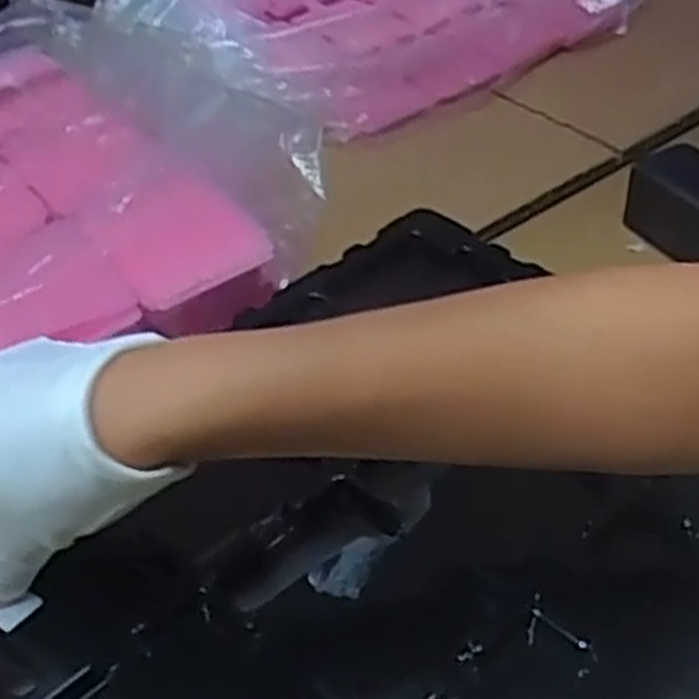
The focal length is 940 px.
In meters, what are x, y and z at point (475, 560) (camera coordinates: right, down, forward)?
(0.063, 0.106, 0.458)

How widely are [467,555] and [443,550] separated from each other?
12 millimetres

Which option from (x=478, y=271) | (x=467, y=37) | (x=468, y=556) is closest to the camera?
(x=468, y=556)

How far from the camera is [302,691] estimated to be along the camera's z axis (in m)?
0.454

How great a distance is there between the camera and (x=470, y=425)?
1.077 feet

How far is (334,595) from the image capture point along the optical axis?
466mm

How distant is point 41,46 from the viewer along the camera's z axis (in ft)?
2.262

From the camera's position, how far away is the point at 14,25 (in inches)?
27.48

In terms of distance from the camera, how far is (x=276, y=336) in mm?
327

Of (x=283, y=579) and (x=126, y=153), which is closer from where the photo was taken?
(x=283, y=579)

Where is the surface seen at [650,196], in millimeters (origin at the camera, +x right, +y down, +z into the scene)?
(206, -104, 639)

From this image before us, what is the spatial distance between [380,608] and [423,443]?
165 mm

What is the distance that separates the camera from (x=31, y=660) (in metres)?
0.429

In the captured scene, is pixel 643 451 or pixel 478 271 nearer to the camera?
pixel 643 451

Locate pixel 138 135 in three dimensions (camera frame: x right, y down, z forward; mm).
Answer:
(-126, -128, 597)

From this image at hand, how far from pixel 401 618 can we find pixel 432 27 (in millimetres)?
584

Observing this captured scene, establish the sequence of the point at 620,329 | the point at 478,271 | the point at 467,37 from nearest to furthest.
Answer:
the point at 620,329 < the point at 478,271 < the point at 467,37

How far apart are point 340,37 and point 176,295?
418mm

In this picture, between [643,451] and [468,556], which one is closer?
[643,451]

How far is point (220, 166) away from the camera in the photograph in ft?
1.893

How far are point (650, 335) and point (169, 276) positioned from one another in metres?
0.283

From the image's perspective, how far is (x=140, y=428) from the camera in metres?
0.313

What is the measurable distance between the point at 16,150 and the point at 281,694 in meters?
0.367
